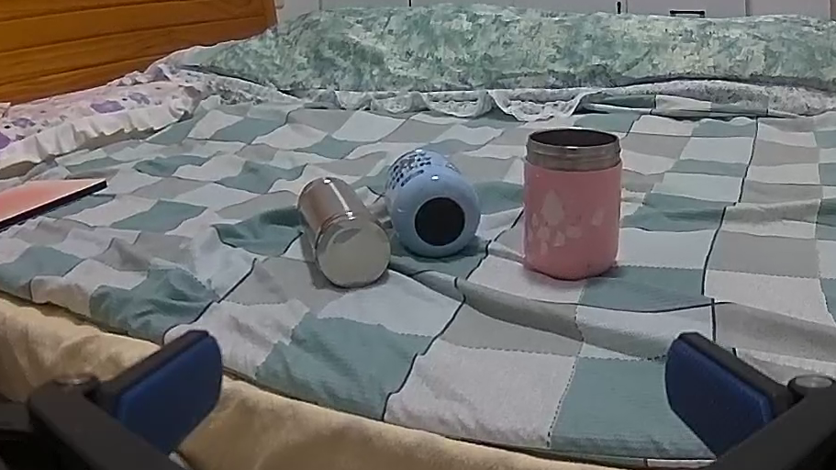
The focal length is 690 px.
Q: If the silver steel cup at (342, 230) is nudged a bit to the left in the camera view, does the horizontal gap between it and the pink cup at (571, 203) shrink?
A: no
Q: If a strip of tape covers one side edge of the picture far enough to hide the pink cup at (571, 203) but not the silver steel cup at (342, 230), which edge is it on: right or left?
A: right
